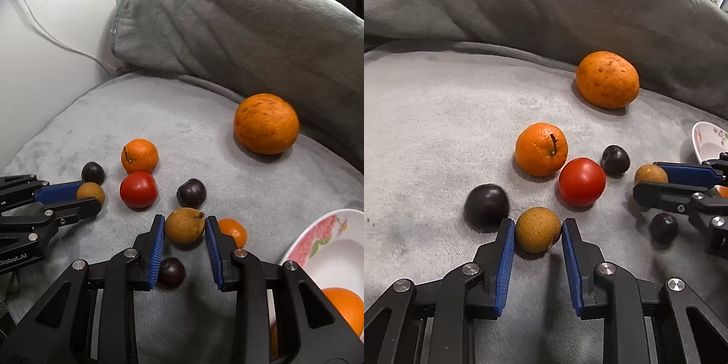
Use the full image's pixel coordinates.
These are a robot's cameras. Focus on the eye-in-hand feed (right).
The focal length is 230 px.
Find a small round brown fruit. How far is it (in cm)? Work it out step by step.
Position in the image: (538, 230)
Edge pixels: (538, 206), (538, 253)
Apparent span = 253 - 206 = 47 px
True span ≈ 2.5 cm
Distance = focal length · true span / apparent span = 230 · 2.5 / 47 = 12.2 cm
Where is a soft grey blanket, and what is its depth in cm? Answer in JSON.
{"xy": [394, 149], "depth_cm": 14.3}
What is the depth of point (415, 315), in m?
0.06
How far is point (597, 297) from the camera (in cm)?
6.8
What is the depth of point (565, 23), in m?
0.24
